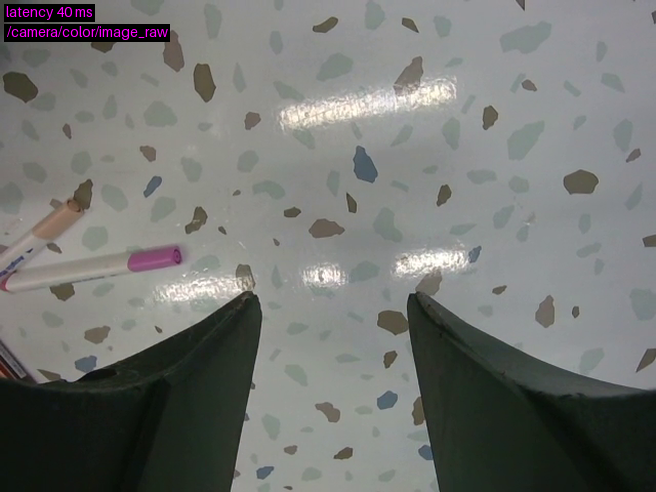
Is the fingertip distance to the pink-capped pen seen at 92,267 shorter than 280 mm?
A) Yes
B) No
A
